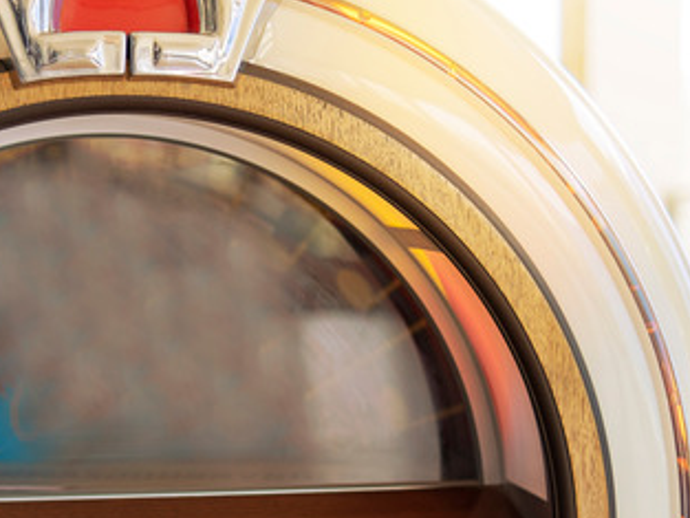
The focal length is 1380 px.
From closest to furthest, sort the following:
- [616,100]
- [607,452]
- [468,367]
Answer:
[607,452] < [468,367] < [616,100]

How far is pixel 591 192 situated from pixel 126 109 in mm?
406

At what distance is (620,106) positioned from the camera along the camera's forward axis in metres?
6.54

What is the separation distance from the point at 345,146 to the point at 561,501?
0.36 m

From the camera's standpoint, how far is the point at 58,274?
1.54 metres

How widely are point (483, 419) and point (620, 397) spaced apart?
1.10 feet

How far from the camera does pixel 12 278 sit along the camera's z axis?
1530mm

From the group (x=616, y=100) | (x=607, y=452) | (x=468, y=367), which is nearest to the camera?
(x=607, y=452)

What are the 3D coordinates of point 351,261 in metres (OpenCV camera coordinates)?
(0.01, 0.00, 1.54)

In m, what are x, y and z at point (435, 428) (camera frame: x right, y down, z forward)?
(0.10, 0.19, 1.56)

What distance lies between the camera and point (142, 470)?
61.0 inches

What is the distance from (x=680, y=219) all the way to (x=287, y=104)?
567cm

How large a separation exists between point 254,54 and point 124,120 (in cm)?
22

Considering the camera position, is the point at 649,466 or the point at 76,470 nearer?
the point at 649,466

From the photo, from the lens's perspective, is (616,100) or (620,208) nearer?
(620,208)

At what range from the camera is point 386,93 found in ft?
3.87

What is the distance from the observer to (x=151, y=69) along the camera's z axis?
3.66 feet

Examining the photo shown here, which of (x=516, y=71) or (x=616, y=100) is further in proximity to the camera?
(x=616, y=100)

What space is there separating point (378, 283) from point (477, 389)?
0.16 meters

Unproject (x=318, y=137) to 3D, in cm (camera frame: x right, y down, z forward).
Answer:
(-2, -10, 117)

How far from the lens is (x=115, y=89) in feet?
3.70

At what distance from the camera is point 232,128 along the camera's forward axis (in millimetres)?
1219

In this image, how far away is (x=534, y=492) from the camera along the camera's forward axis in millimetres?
1358
